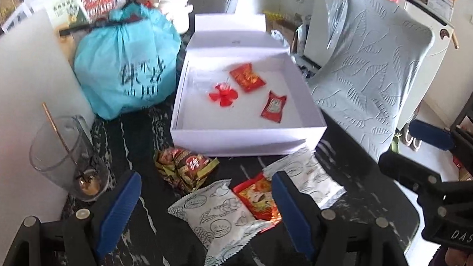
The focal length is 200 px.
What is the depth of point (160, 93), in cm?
36.4
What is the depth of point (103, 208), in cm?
7.4
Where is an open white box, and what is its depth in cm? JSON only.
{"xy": [248, 139], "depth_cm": 27.4}
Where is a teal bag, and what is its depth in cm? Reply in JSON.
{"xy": [127, 71], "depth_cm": 29.1}
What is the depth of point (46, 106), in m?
0.215
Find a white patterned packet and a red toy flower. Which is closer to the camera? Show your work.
White patterned packet: pixel (220, 217), depth ≈ 19.7 cm
Red toy flower: pixel (222, 95), depth ≈ 38.2 cm
Comparison: 19.7 < 38.2
Closer: white patterned packet
